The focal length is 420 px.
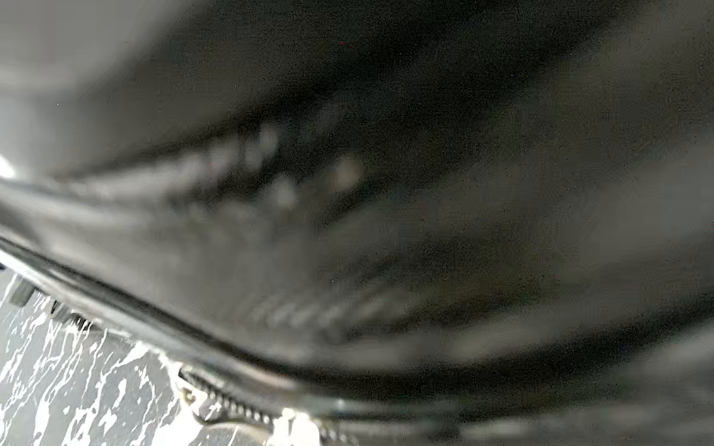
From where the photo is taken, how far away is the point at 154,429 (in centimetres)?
21.9

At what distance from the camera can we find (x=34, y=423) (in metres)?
0.278

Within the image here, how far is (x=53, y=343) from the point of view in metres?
0.319

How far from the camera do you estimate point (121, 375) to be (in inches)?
10.08

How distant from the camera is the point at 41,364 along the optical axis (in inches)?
12.32

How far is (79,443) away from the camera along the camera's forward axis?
0.802ft
